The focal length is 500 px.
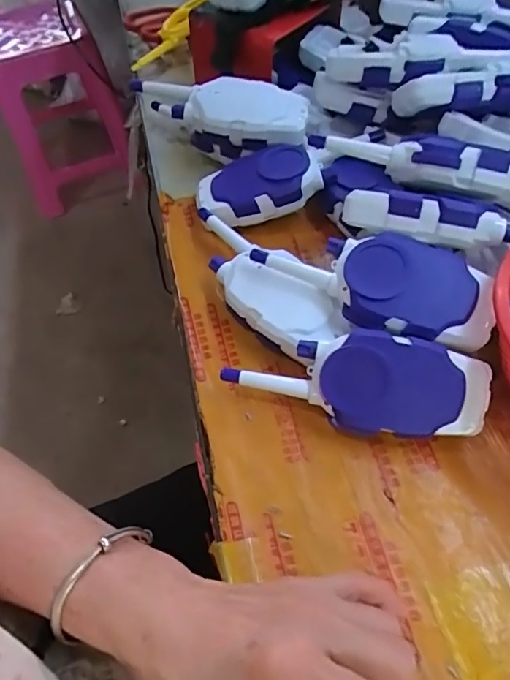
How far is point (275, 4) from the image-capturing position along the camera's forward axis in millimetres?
489

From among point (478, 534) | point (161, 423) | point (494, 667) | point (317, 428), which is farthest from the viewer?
point (161, 423)

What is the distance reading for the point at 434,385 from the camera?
0.311 metres

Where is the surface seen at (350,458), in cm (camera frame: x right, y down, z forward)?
(6.3, 7.8, 33.3)

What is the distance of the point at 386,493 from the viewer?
0.319 meters

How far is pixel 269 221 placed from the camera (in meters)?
0.448

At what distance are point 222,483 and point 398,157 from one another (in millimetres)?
257

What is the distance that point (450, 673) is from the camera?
0.264m

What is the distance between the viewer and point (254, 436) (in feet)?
1.109

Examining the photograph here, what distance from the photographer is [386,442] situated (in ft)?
1.106

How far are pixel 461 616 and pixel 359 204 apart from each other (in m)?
0.263

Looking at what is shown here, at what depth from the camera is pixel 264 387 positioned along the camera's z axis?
0.343 metres

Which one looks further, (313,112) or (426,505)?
(313,112)

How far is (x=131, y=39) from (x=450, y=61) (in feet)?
1.361

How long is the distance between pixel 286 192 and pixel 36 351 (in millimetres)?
987

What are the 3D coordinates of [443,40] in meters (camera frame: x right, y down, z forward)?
(0.156, -0.247, 0.416)

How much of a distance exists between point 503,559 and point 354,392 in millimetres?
128

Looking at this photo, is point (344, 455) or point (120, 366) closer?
point (344, 455)

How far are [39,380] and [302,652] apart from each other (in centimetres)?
115.5

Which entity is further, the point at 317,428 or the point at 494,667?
the point at 317,428

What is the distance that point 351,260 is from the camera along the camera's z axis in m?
0.347

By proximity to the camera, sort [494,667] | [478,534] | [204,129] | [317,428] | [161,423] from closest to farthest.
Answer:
1. [494,667]
2. [478,534]
3. [317,428]
4. [204,129]
5. [161,423]

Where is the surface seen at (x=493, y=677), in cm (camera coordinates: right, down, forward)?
(12.4, 17.6, 26.3)
